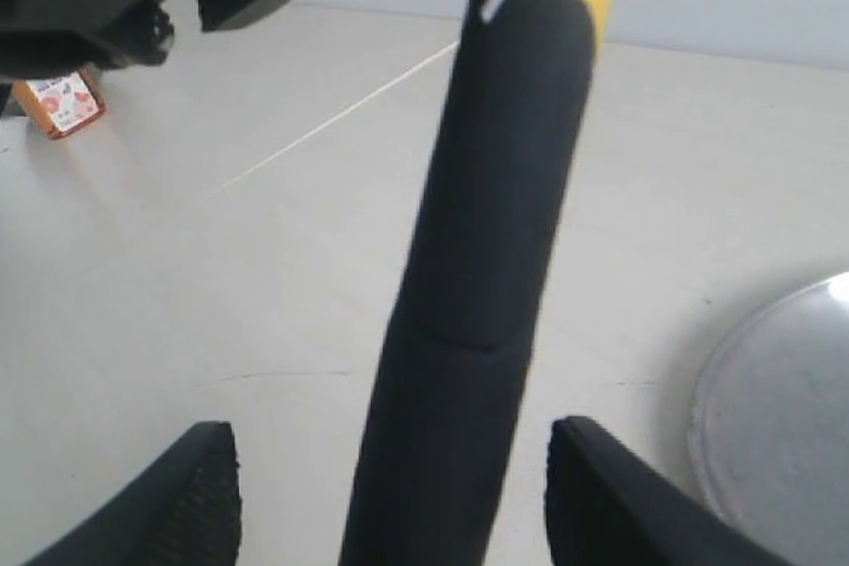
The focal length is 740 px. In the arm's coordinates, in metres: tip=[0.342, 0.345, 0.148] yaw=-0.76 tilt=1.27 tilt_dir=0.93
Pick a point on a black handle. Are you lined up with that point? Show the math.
Black handle: pixel (471, 342)
Going straight down, the gripper lands: below the picture
Offset right in the picture ≈ 0.022 m
Offset up in the picture ≈ -0.010 m (measured parallel to the ground, though from here the point appears above the landing spot)
Picture right, in the arm's axes = (cos(yaw), sin(yaw)) = (cos(-0.76), sin(-0.76)) = (0.725, -0.689)
Picture up, in the arm's axes = (-sin(yaw), cos(yaw)) = (0.689, 0.725)
Move = offset right × picture right + offset up × picture up = 0.022 × (0.725, -0.689) + (-0.010) × (0.689, 0.725) = (0.009, -0.022) m
Target = tip + move = (0.342, 0.345) + (0.009, -0.022) = (0.351, 0.323) m
Distance to move = √(0.009² + (-0.022)²) = 0.024 m
Lined up (within 0.02 m)? 0.024 ≥ 0.02, so no
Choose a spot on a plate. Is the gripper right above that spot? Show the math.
Plate: pixel (796, 416)
Going straight down, the gripper lands: below the picture
Offset right in the picture ≈ 0.111 m
Offset up in the picture ≈ 0.129 m
Picture right, in the arm's axes = (cos(yaw), sin(yaw)) = (cos(-0.76), sin(-0.76)) = (0.725, -0.689)
Picture up, in the arm's axes = (-sin(yaw), cos(yaw)) = (0.689, 0.725)
Move = offset right × picture right + offset up × picture up = 0.111 × (0.725, -0.689) + 0.129 × (0.689, 0.725) = (0.169, 0.017) m
Target = tip + move = (0.342, 0.345) + (0.169, 0.017) = (0.511, 0.362) m
Distance to move = √(0.169² + 0.017²) = 0.170 m
Lined up (within 0.02 m)? 0.170 ≥ 0.02, so no
